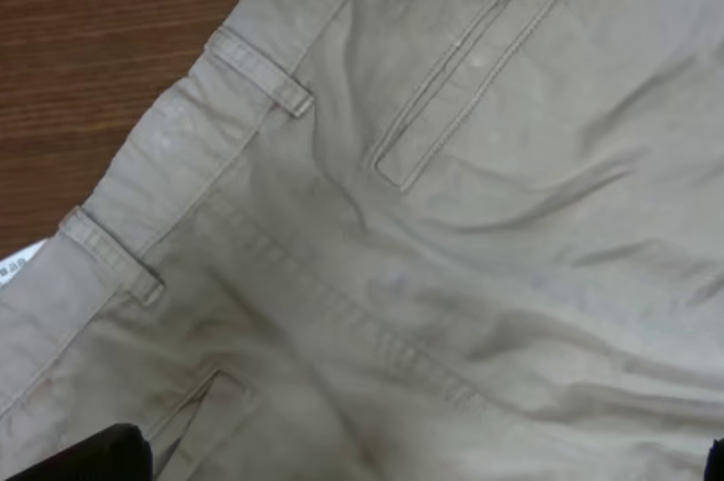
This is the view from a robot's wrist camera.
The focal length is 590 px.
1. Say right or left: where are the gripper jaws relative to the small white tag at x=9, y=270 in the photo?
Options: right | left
right
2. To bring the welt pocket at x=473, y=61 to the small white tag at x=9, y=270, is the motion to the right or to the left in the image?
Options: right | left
left
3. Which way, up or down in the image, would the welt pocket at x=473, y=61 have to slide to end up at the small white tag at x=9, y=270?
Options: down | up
down
